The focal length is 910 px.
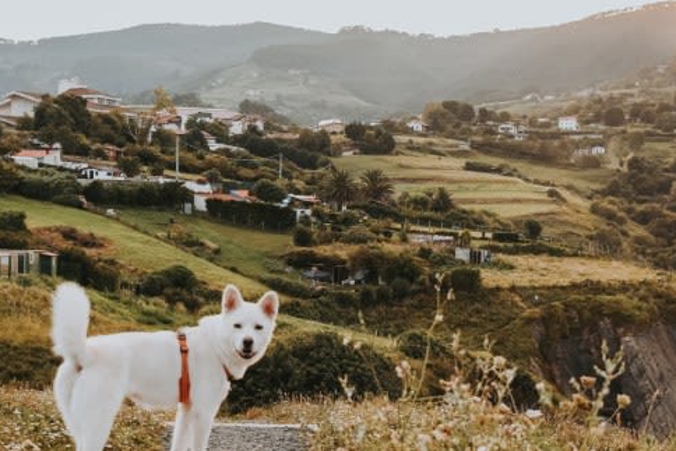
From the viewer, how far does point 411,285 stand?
206 ft

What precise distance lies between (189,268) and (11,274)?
1186 cm

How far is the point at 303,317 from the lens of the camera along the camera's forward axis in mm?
57605

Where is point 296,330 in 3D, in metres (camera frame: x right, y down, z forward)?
(-1.87, 4.76, 41.28)

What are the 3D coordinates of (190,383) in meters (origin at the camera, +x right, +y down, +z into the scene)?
(-1.04, 1.12, 6.41)

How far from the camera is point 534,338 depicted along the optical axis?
2194 inches

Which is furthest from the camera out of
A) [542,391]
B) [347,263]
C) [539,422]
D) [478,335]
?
[347,263]

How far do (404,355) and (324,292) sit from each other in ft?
93.3

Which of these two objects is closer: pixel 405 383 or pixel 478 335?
pixel 405 383

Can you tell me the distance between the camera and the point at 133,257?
56664mm

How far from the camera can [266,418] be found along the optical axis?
64.6ft

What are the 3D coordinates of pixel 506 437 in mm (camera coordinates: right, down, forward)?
(1049, 1325, 5686)

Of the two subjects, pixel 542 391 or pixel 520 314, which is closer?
pixel 542 391

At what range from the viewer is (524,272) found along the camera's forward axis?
6999 cm

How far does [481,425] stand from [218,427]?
11199 mm

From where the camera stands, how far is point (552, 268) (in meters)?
73.3

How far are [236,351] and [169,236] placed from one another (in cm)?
6140

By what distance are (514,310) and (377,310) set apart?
9019 millimetres

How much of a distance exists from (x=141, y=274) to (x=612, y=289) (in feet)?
109

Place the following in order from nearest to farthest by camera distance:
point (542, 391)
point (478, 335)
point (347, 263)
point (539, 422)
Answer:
point (542, 391) → point (539, 422) → point (478, 335) → point (347, 263)

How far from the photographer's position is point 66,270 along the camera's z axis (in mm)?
51751

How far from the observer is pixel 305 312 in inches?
2292
